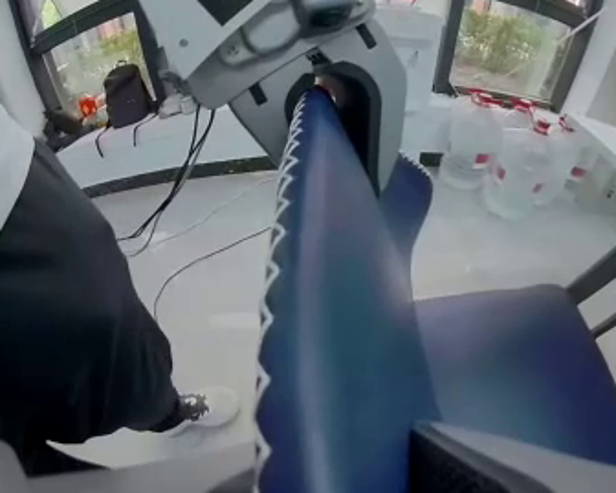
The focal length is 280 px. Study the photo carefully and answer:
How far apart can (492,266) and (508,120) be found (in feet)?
2.404

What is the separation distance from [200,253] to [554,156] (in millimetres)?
1697

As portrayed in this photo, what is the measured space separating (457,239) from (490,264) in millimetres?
199

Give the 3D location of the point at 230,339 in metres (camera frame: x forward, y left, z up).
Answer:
(0.982, 0.291, -0.328)

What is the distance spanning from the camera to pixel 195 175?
1706 mm

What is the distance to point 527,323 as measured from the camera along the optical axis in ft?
1.326

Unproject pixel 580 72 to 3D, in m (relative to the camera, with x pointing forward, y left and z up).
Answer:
(1.119, -1.656, 1.260)

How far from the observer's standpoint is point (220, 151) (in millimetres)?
1634

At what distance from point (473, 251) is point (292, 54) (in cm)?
121.2

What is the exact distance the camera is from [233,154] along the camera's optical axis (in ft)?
5.404

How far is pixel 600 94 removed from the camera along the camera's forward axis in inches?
38.67

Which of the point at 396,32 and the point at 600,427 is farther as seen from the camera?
the point at 396,32

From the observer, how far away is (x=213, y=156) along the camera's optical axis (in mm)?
1657

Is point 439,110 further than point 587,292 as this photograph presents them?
Yes

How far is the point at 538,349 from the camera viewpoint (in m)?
0.366

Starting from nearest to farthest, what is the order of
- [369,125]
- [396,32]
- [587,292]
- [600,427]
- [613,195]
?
[369,125], [600,427], [587,292], [396,32], [613,195]

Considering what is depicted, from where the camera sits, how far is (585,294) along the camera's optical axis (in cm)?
41.7

